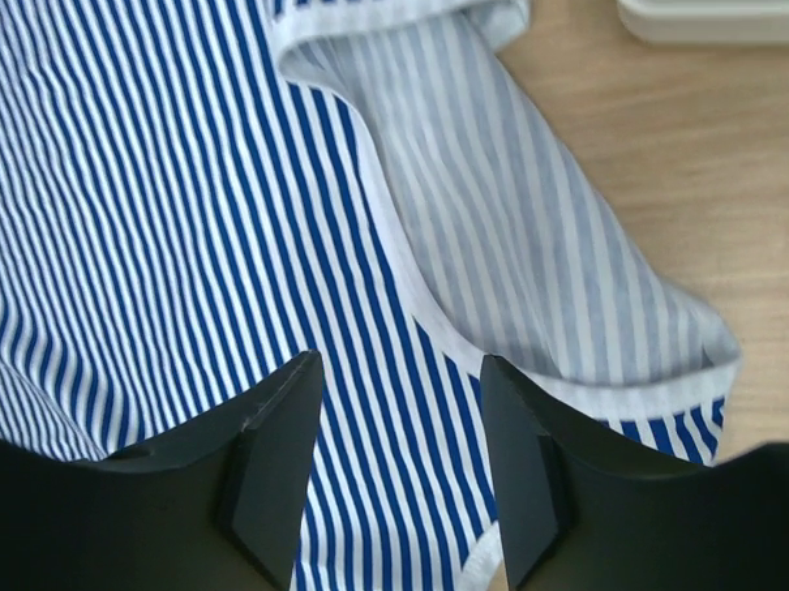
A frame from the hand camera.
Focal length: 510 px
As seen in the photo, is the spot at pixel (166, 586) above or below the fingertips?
Below

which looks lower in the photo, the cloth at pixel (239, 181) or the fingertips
The fingertips

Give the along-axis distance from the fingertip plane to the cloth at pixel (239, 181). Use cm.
12.7 cm

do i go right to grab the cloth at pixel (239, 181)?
No

